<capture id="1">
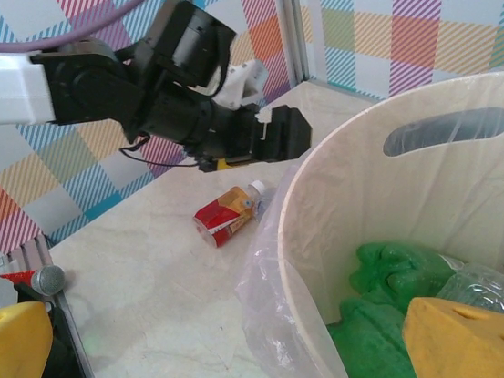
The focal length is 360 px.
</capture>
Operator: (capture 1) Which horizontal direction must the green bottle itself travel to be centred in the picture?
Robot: left
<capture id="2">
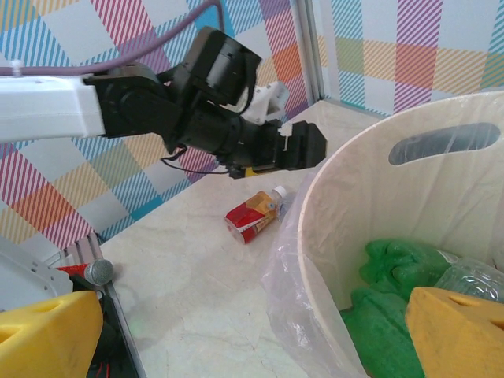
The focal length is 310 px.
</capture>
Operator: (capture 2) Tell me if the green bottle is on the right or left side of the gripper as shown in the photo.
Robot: right
